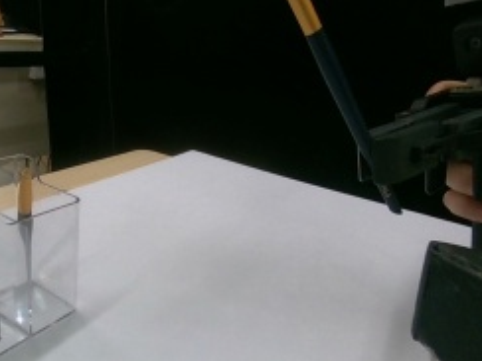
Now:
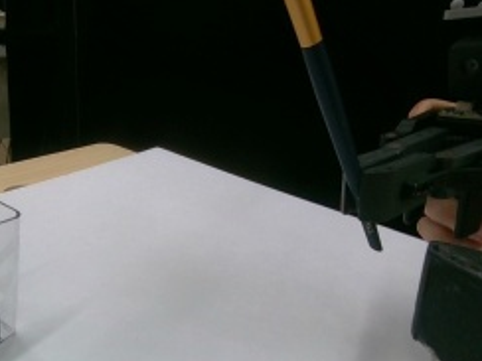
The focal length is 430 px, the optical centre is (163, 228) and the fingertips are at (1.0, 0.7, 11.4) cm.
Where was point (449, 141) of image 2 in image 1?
[459, 112]
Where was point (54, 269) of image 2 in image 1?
[106, 257]
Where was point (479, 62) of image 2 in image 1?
[481, 39]
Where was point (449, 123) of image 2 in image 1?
[460, 98]
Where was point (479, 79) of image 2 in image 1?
out of view
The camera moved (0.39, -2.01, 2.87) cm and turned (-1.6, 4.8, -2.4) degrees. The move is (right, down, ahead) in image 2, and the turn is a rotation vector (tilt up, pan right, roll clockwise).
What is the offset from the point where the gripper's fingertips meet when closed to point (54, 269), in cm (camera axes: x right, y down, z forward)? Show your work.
In image 1: (106, 257)
Lens distortion: small
Corrected for the turn = (106, 257) rotated by (1.6, -4.8, 2.4) degrees = (68, 242)
Shift in y = 242 - 269 = -27 px
Pixels from centre = 242 - 228 = 14 px
Depth = (focal length · move down - pixels from centre · move ahead) / shift = (430 · (-2.01) - 14 · 2.87) / (-27) = (-864.3 - 40.18) / (-27) = -904.48 / (-27) = 33.5 cm
Right of the camera = (x - centre x) · depth / focal length = (54 - 163) · 33.5 / 430 = -8.5 cm
Down from the camera = (y - centre y) · depth / focal length = (269 - 228) · 33.5 / 430 = 3.2 cm
Offset = (right, down, depth) - fingertips = (-8.5, 3.2, 33.5) - (1.0, 0.7, 11.4) = (-9.5, 2.5, 22.1) cm
Between the fingers? no
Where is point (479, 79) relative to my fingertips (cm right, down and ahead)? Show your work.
In image 1: out of view, so can't triangulate
Depth ≈ 22.1 cm
Right of the camera ≈ 16.4 cm
Down from the camera ≈ -7.7 cm
Offset = (right, down, depth) - fingertips = (16.4, -7.7, 22.1) - (1.0, 0.7, 11.4) = (15.4, -8.4, 10.7) cm
Between the fingers? no
